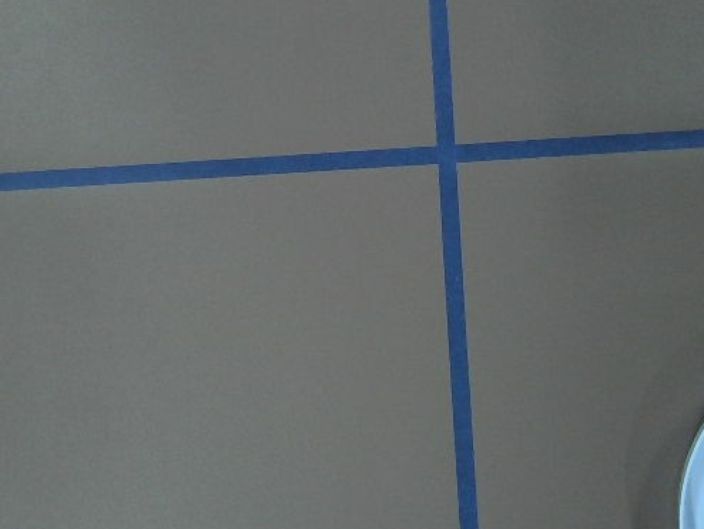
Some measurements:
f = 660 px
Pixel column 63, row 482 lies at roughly 36.4 centimeters from the camera.
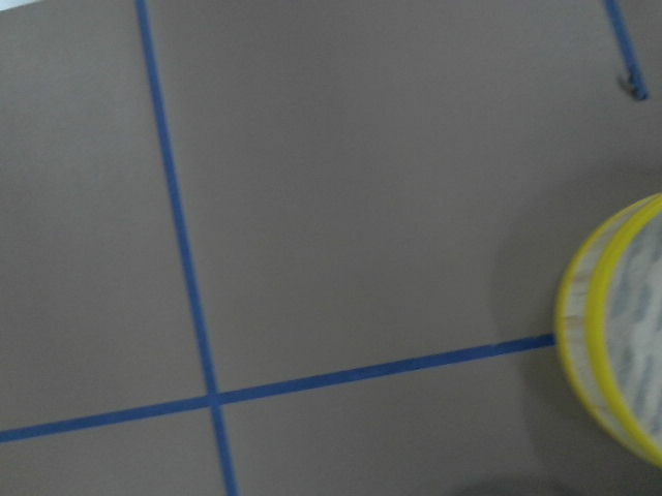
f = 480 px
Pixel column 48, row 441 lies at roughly 41.5 centimeters from the camera.
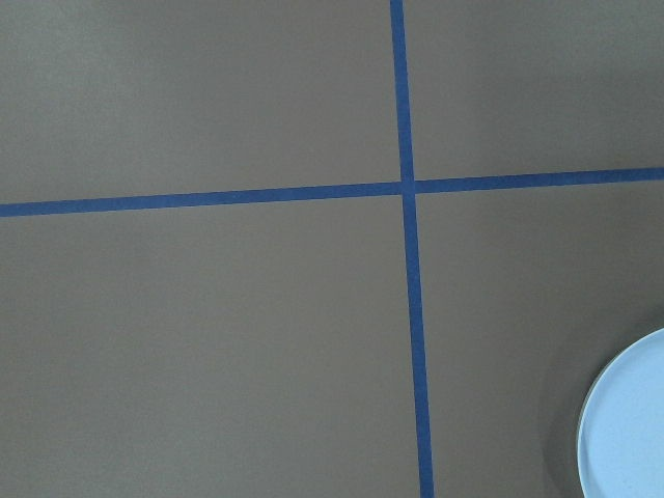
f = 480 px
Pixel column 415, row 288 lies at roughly 36.4 centimeters from the camera.
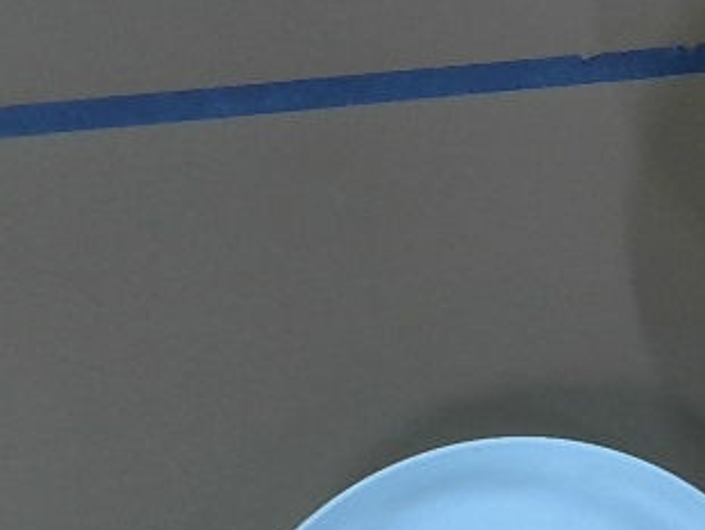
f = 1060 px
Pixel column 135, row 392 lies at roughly 33.6 centimeters from the camera.
